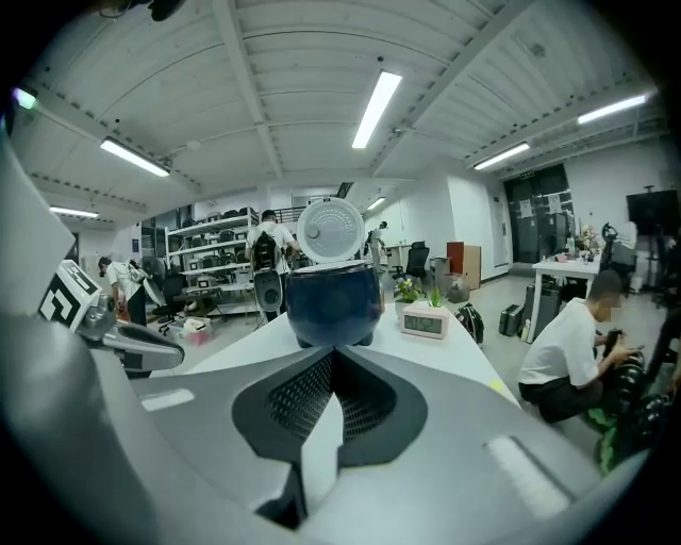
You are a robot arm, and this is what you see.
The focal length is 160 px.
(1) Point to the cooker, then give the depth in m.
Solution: (334,302), 0.3 meters
